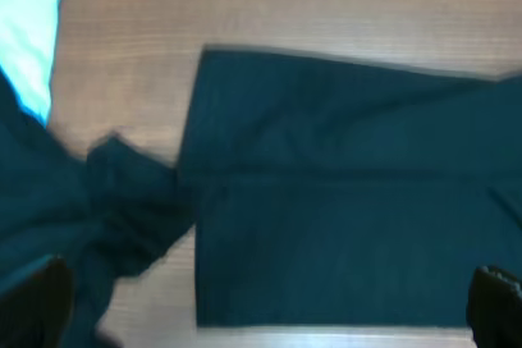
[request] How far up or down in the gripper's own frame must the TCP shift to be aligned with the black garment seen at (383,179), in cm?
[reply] Down 17.8cm
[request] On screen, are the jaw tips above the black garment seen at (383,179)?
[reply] No
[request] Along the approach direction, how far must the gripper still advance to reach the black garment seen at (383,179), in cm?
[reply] 31.9cm
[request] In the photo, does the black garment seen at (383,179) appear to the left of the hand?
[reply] No
